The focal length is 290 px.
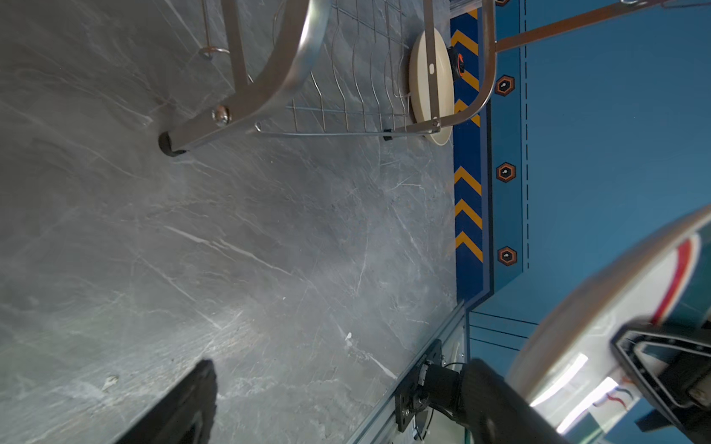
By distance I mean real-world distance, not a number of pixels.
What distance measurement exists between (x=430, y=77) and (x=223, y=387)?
391 millimetres

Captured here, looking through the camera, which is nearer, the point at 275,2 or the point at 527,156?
the point at 275,2

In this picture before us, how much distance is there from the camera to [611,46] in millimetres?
601

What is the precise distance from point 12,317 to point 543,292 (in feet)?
2.82

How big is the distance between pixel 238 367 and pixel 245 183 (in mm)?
144

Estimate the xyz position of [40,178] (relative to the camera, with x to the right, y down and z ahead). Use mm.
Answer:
(-163, -21, 140)

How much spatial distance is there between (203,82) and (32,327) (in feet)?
0.56

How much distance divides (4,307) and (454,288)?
0.75m

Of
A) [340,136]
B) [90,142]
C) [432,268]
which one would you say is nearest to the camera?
[90,142]

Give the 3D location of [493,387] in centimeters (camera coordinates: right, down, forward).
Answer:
(4.0, 4.5, 8.7)

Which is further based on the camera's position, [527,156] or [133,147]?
[527,156]

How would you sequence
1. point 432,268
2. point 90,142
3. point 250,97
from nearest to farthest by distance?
1. point 250,97
2. point 90,142
3. point 432,268

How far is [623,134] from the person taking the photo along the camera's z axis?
24.06 inches

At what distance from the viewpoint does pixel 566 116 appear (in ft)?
2.15

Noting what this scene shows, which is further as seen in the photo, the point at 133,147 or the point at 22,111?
the point at 133,147

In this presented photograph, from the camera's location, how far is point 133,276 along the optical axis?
6.89 inches

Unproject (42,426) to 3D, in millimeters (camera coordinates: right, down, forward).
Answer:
(-163, 100, 144)

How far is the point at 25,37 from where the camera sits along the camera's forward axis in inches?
5.24

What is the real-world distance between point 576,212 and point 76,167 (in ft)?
2.72

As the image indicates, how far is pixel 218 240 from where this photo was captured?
220 millimetres

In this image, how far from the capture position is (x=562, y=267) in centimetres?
69.2

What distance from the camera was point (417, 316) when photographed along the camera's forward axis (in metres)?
0.55

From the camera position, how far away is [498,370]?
794mm
